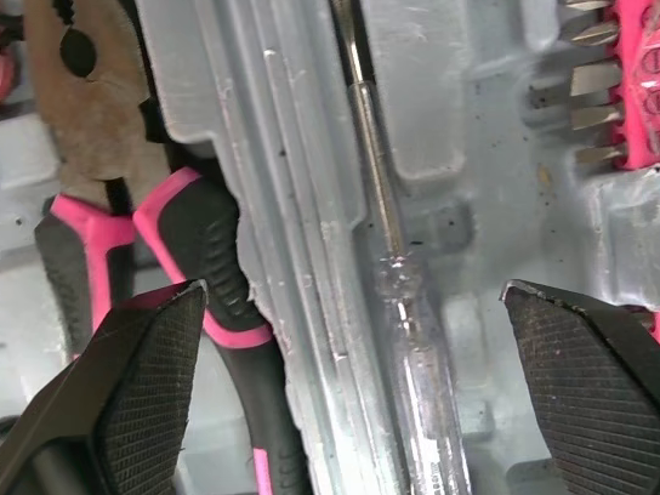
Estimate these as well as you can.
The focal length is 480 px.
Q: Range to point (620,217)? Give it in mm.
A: Looks like 102 millimetres.
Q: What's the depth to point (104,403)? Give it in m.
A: Around 0.059 metres.
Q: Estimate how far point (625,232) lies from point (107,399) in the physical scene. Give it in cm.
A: Straight line: 10.3 centimetres.
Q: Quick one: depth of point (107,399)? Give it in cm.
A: The camera is 5.9 centimetres from point (107,399).
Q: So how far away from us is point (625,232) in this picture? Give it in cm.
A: It's about 10.3 centimetres away.
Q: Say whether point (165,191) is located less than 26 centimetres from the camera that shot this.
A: yes
